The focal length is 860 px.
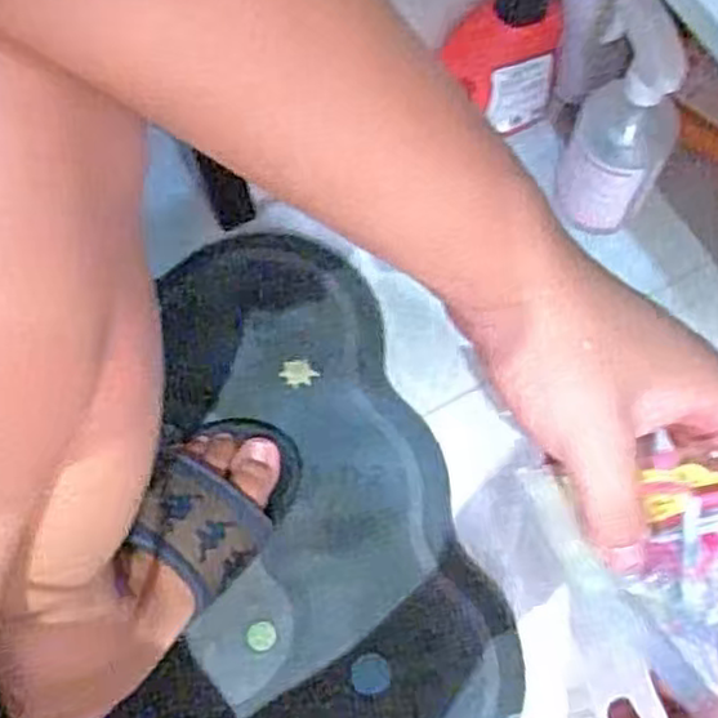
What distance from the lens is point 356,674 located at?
0.638 meters

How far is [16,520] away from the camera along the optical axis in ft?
1.016

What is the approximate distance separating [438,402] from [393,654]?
0.205 meters

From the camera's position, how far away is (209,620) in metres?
0.654

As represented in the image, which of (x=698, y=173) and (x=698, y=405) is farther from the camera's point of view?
(x=698, y=173)

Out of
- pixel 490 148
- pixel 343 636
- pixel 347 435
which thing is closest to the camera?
pixel 490 148

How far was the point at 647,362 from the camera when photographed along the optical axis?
317 millimetres

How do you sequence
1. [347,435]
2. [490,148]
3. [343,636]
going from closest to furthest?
[490,148] → [343,636] → [347,435]

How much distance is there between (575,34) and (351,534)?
445 millimetres

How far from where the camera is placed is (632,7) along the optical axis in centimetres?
60.7

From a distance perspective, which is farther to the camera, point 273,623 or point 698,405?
point 273,623

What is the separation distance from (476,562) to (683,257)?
1.145ft

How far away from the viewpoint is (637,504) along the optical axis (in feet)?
1.045

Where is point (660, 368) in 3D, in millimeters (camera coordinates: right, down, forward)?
(112, 3, 319)

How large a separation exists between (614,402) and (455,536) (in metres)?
0.381

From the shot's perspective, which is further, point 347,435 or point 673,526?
point 347,435

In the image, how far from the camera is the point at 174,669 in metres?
0.631

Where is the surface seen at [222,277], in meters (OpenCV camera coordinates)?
(-0.121, -0.072, 0.770)

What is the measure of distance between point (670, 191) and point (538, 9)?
209mm

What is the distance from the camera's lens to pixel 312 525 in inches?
27.22

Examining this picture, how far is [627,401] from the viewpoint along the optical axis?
1.024 ft

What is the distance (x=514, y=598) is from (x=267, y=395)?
0.855 ft

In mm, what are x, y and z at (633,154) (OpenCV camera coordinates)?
(208, -155, 660)
